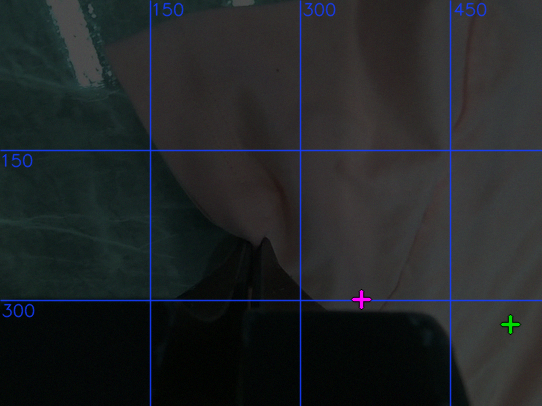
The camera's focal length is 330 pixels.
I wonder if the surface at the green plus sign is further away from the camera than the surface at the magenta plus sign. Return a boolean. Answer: True
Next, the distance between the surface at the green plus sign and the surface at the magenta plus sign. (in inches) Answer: About 5.9 inches apart.
